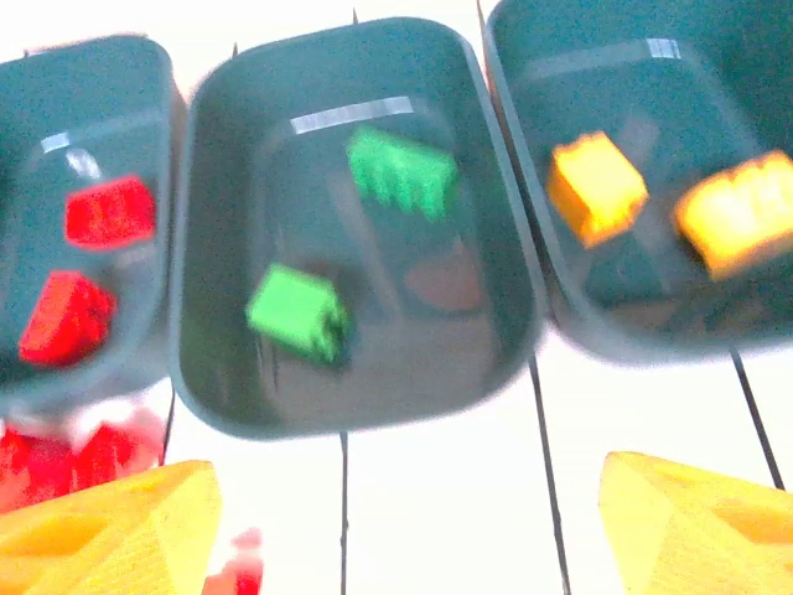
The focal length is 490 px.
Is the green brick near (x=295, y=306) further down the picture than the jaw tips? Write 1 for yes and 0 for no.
0
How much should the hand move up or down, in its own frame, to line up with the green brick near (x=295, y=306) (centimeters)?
down 4.1
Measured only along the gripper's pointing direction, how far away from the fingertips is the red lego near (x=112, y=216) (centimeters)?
22.7
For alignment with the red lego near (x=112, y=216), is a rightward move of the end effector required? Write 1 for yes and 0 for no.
0
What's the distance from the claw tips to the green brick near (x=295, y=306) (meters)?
0.168
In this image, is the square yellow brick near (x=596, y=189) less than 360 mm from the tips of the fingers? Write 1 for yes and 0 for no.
1
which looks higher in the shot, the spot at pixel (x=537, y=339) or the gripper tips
the spot at pixel (x=537, y=339)
